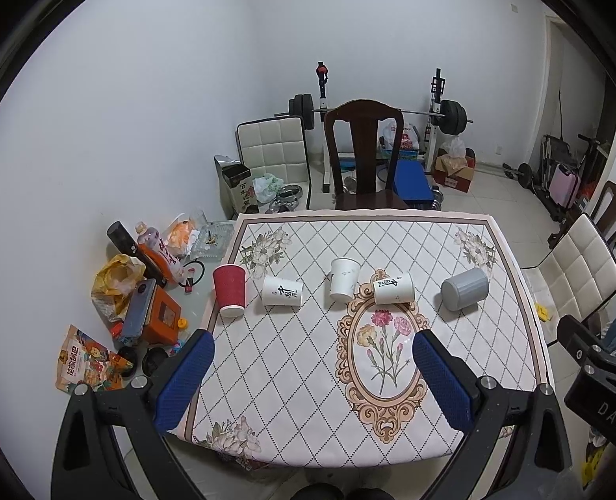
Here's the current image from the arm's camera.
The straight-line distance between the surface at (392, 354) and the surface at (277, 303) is 27.5 cm.
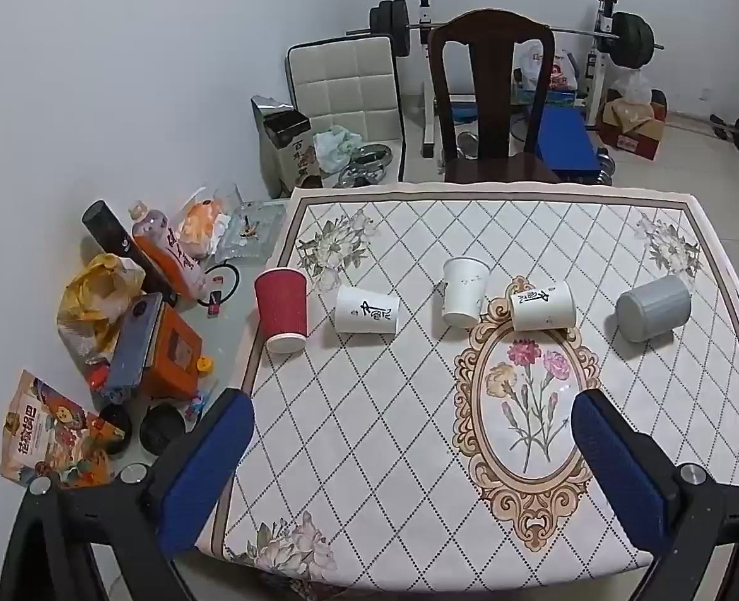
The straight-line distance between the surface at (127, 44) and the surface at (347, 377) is 73.9 cm.
